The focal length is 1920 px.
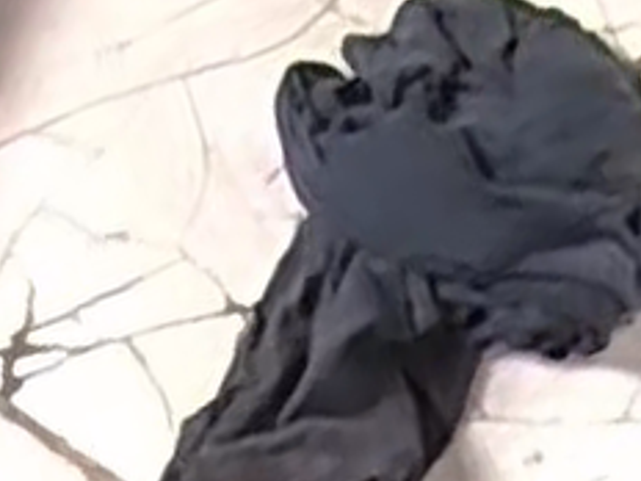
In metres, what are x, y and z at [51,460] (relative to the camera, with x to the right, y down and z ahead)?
(-0.110, 0.089, 0.775)

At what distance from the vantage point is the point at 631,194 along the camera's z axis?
2.637 ft

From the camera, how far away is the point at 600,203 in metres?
0.791

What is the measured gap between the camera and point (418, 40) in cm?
88.3

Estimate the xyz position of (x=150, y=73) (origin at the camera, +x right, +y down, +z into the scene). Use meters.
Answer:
(-0.080, -0.078, 0.903)

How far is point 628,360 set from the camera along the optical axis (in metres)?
0.819

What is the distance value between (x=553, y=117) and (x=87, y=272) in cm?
20.9

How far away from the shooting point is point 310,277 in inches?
31.62

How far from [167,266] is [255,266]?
0.127 ft

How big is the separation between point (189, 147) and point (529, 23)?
6.49 inches

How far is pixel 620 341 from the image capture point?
82.2 centimetres

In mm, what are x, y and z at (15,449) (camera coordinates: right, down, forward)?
(-125, 85, 778)

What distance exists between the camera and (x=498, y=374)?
0.807 metres

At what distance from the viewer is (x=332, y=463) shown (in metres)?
0.731

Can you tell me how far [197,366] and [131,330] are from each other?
0.033 m

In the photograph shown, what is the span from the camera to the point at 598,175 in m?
0.793
